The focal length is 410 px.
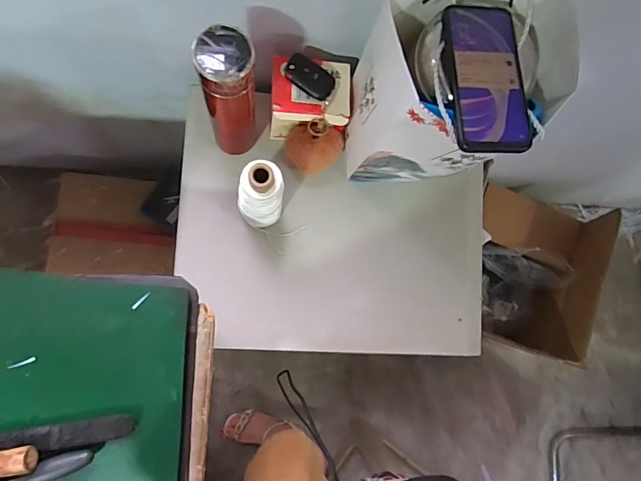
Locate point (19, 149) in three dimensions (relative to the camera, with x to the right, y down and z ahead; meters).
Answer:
(-0.764, -0.228, 1.061)

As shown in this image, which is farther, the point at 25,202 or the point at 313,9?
the point at 25,202

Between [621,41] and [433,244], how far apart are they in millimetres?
1210

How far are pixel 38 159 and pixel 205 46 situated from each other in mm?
922

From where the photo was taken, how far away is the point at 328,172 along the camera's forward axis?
681 millimetres

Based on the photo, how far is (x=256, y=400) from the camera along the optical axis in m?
1.205

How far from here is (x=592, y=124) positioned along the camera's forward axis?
1.517m

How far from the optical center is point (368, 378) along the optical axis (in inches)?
49.28

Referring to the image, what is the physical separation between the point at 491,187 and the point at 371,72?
0.839 m

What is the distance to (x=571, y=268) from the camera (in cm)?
122.1

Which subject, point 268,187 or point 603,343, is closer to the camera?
point 268,187

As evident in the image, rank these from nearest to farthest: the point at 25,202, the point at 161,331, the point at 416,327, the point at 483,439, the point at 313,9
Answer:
1. the point at 161,331
2. the point at 416,327
3. the point at 313,9
4. the point at 25,202
5. the point at 483,439

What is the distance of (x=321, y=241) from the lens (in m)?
0.663

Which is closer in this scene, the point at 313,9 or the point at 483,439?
the point at 313,9

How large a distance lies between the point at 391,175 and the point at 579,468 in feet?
4.858

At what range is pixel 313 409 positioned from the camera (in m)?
1.242

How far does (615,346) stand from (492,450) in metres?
0.615

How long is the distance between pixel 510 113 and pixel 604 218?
3.110 feet

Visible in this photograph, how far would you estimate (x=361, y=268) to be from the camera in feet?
2.215

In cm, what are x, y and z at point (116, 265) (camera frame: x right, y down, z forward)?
(-53.0, 6.6, 107.4)

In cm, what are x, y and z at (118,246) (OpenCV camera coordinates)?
(-52.3, 1.8, 107.2)

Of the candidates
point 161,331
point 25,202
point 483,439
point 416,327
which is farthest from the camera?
point 483,439

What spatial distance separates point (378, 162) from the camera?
0.618 meters
